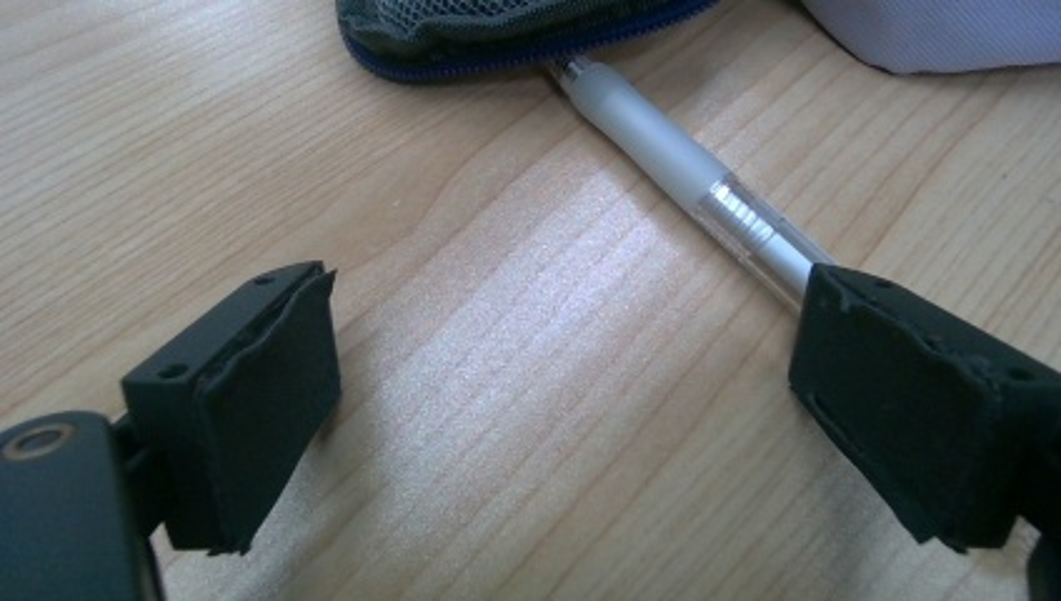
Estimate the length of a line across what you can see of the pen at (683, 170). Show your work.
Actual size ≈ 1.1 cm
Opposite edges: (666, 191), (702, 149)
Size in the image = √((702 - 666)² + (191 - 149)²) = 55 px
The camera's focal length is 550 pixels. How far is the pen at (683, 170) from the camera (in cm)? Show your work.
Depth = focal length · actual size / size in the image = 550 · 1.1 / 55 = 11.0 cm
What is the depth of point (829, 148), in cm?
12.3
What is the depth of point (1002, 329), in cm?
10.5
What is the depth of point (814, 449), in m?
0.10
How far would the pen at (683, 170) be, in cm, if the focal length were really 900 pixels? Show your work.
Depth = focal length · actual size / size in the image = 900 · 1.1 / 55 = 18.0 cm
